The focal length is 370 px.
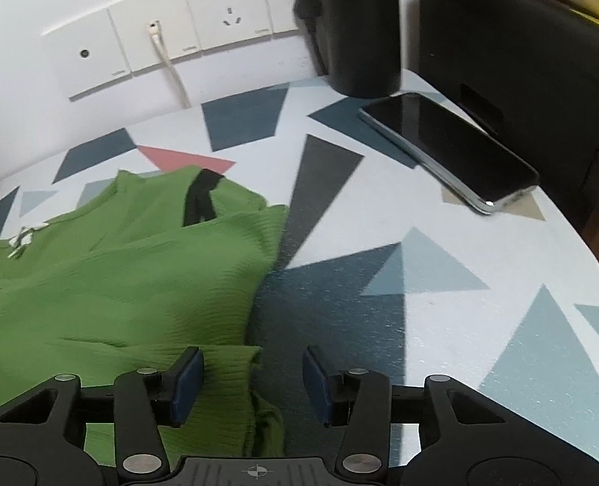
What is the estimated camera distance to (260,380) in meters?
0.184

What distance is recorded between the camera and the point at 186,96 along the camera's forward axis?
1.344 ft

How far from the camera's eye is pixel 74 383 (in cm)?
7.6

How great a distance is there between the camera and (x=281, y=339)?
0.658ft

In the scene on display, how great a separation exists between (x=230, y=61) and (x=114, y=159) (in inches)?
6.86

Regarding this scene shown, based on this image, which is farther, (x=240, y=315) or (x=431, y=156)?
(x=431, y=156)

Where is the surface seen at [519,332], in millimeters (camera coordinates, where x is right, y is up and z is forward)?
(130, -49, 187)

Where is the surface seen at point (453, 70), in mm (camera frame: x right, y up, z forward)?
(176, 192, 360)

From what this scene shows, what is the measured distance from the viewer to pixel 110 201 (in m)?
0.296

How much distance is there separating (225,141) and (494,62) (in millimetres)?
278

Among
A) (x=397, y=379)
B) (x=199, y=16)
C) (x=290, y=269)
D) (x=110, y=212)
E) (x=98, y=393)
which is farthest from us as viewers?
(x=199, y=16)

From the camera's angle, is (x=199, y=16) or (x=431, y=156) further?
(x=199, y=16)

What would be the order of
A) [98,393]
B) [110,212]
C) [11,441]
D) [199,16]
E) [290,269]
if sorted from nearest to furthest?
1. [11,441]
2. [98,393]
3. [290,269]
4. [110,212]
5. [199,16]

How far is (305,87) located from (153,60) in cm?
17.9

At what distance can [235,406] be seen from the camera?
135mm

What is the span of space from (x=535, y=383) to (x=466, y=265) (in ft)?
0.287

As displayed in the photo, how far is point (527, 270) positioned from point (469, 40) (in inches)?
9.67

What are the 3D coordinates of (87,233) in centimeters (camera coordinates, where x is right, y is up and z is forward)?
(-17.4, 1.0, 27.5)

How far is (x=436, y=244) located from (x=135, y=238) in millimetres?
211

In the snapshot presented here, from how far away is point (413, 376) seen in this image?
0.179 meters

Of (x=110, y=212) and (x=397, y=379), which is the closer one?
(x=397, y=379)

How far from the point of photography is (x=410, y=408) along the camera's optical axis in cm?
8.9

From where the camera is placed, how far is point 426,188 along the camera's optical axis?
274mm
